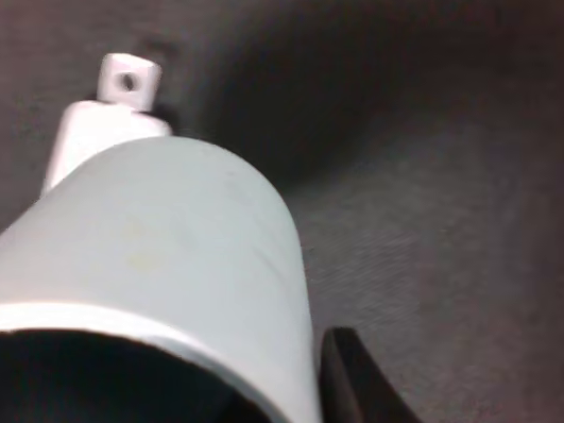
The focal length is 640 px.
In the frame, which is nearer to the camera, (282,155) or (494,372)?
(282,155)

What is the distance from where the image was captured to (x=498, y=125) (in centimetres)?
25.7

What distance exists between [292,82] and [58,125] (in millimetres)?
88

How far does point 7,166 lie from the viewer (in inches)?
9.52

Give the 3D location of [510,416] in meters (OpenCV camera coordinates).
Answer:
(0.098, 0.088, 0.278)

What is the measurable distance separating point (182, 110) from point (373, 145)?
0.247 feet

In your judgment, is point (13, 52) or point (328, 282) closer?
point (13, 52)

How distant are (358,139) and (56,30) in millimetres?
118

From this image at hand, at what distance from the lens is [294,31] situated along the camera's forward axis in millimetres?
243

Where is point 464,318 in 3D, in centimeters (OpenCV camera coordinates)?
(7.6, 4.5, 26.9)

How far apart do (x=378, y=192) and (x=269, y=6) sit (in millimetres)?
83

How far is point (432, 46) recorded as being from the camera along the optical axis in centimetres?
24.9

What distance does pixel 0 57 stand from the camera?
0.236m

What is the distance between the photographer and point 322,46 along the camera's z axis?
0.245m

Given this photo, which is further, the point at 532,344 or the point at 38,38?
the point at 532,344

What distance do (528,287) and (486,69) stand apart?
92mm

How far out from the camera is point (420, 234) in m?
0.261

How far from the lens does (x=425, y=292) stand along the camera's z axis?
0.870 ft

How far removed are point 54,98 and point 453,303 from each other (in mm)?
176

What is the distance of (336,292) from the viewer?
0.261 m

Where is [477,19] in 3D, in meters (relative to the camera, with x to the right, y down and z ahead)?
(0.075, -0.074, 0.249)
